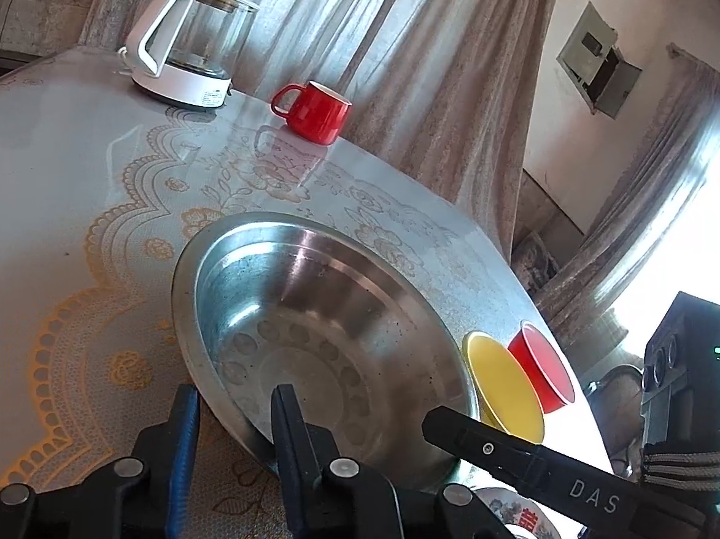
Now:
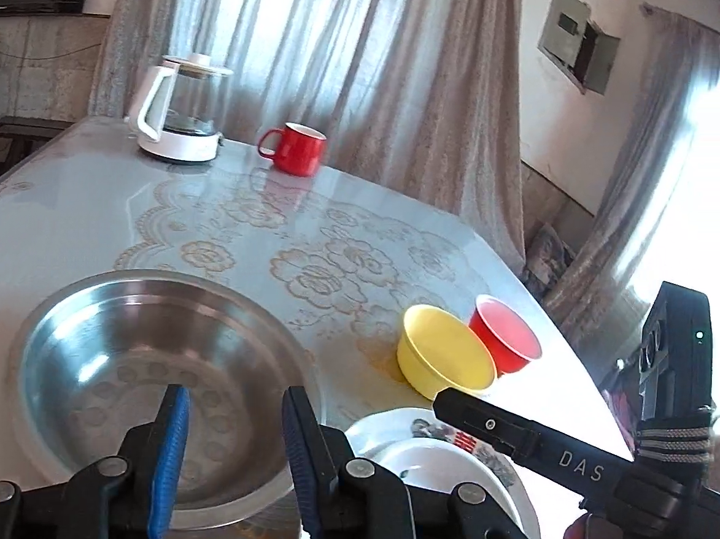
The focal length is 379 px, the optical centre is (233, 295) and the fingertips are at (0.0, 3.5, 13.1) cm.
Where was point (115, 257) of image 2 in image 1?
[93, 218]
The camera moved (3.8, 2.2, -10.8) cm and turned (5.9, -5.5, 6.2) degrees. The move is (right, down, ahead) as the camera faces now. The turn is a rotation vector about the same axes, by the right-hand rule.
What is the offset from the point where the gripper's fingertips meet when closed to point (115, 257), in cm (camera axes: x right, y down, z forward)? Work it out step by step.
Same point in image 1: (93, 218)
Lens distortion: too large to triangulate
Depth by eye ≈ 34.8 cm
Right of the camera ≈ -11.3 cm
Down from the camera ≈ -3.6 cm
From the fingertips = (right, down, depth) − fingertips = (-11.3, -3.6, 34.8) − (0.0, 3.5, 13.1) = (-11.3, -7.1, 21.7) cm
If I closed now, would that point be between the fingertips? no
